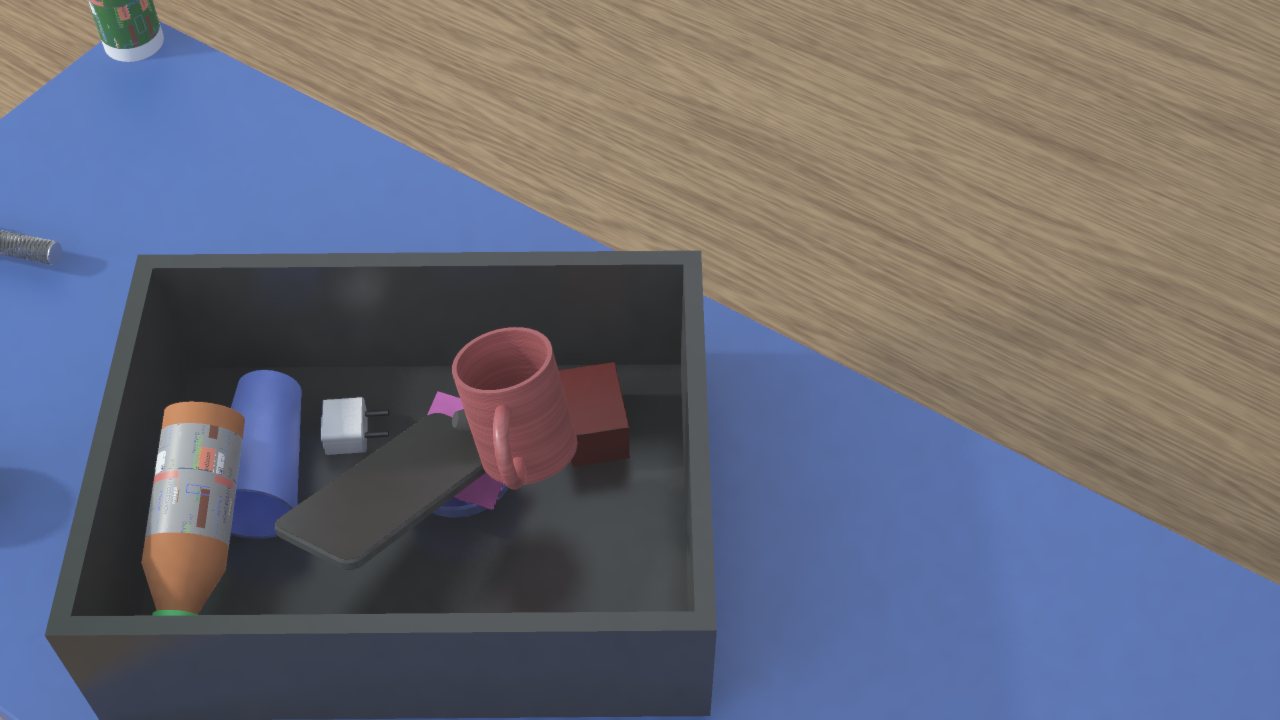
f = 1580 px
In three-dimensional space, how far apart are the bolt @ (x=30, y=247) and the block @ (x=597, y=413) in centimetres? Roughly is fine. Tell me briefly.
I'd say 48 centimeters.
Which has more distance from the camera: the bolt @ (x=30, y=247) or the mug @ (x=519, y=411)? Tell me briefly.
The bolt sits farther back.
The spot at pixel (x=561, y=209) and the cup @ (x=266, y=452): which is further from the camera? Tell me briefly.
The spot at pixel (x=561, y=209), I'd say.
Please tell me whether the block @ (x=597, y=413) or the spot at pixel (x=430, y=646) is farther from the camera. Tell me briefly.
The block @ (x=597, y=413) lies farther out.
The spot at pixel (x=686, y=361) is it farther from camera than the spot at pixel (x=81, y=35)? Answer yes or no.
no
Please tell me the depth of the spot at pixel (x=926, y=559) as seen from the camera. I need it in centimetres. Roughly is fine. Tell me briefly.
The camera is 111 centimeters from the spot at pixel (x=926, y=559).
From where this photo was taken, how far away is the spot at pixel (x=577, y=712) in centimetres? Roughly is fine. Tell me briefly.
Roughly 103 centimeters.
